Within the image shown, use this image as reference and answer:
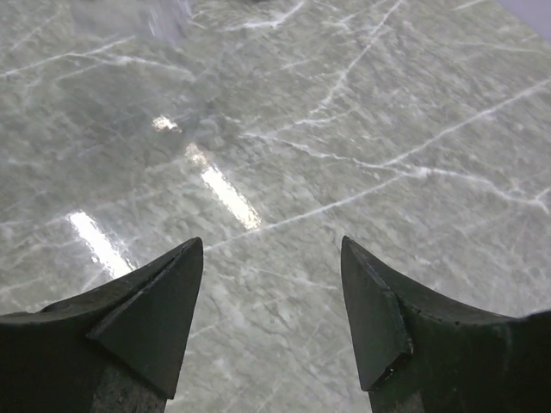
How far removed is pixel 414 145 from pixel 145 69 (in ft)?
1.10

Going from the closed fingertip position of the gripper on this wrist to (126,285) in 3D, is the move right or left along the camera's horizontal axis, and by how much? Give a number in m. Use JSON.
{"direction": "left", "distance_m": 0.037}

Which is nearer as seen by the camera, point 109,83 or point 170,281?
point 170,281

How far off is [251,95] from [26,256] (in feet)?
0.98

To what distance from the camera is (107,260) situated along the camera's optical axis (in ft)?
1.14

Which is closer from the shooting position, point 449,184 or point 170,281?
point 170,281

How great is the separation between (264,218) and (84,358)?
0.30m

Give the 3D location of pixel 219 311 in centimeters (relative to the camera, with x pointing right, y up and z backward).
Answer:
(-6.3, -10.8, -33.9)

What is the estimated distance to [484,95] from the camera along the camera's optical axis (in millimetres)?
422

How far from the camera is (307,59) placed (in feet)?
1.39

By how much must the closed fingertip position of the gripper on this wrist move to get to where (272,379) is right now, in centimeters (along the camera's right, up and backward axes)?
(-0.4, -15.0, -17.6)

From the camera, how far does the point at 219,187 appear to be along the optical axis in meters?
0.37

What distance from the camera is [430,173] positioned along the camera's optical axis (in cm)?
39.0

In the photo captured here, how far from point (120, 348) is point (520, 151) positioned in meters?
0.47

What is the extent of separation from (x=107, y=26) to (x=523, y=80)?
1.753 feet

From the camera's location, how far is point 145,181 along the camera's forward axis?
371 mm

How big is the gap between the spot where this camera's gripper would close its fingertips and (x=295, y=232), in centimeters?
21.6

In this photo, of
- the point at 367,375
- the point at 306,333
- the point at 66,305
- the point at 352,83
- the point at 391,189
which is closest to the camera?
the point at 66,305

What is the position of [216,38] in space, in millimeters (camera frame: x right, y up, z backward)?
(-83, 210, -425)

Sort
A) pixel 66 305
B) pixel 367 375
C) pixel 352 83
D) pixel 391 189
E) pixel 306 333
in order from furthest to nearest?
pixel 352 83
pixel 391 189
pixel 306 333
pixel 367 375
pixel 66 305

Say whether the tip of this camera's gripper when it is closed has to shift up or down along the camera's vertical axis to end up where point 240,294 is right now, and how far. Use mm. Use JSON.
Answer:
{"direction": "down", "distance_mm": 73}

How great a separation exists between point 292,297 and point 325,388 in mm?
91

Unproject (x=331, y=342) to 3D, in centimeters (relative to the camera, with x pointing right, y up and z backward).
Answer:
(5.0, -13.8, -33.7)

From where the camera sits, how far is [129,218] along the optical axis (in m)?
0.36

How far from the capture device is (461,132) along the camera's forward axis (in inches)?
15.98

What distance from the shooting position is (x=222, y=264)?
1.154 ft

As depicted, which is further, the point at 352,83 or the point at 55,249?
the point at 352,83
